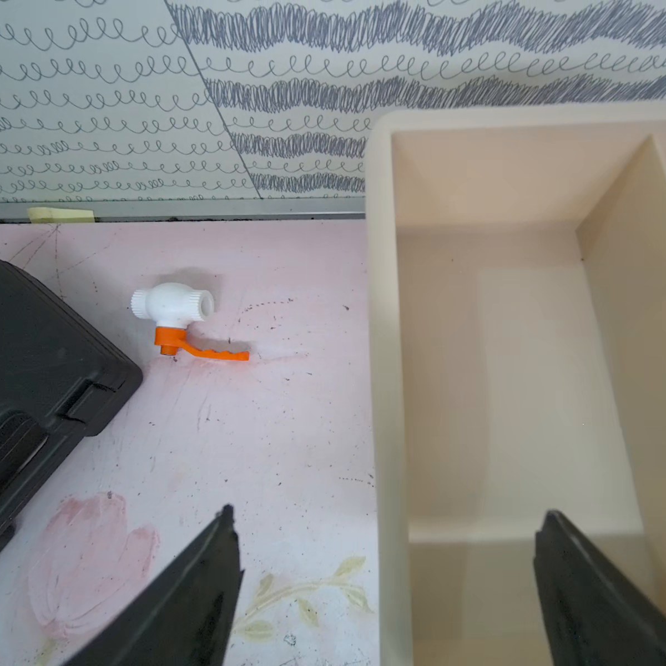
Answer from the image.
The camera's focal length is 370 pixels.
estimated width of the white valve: 42 mm
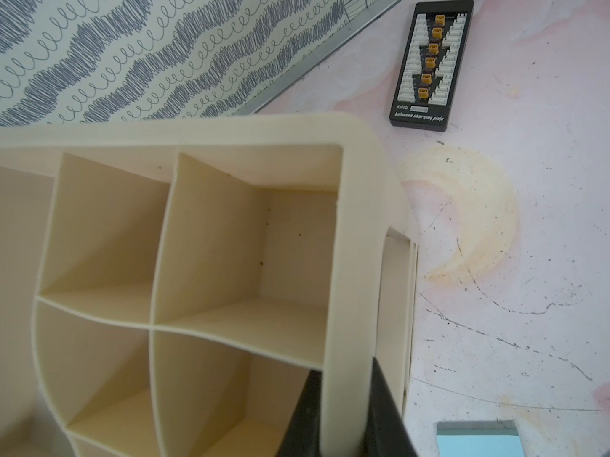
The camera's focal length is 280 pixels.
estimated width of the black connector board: 68 mm
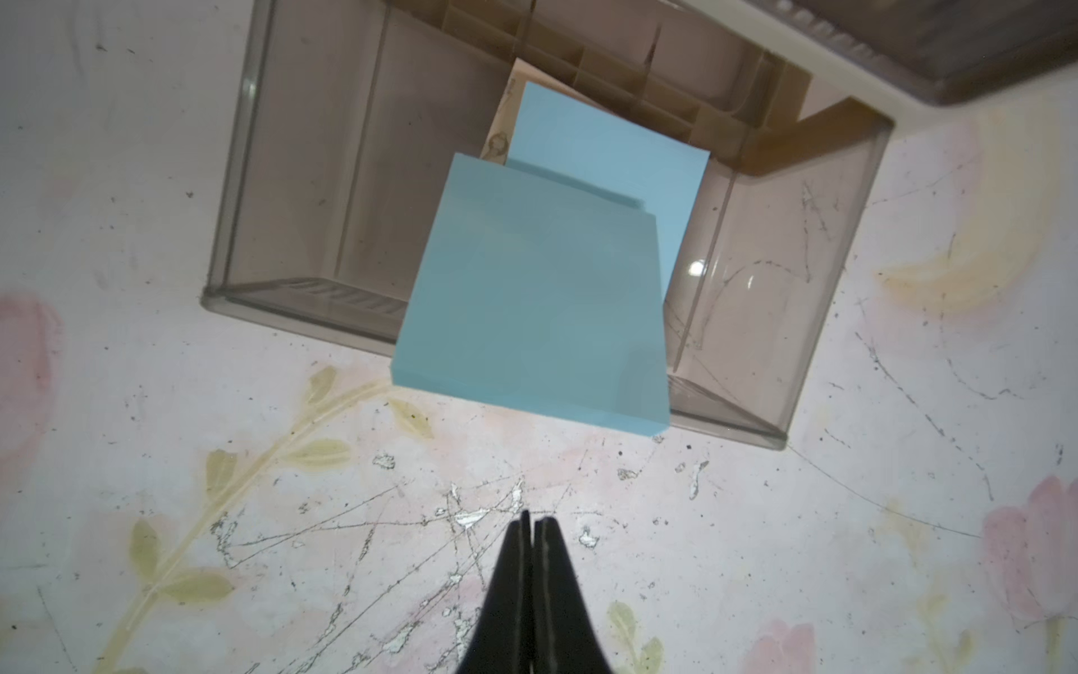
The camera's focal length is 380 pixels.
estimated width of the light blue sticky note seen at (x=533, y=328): 75 mm
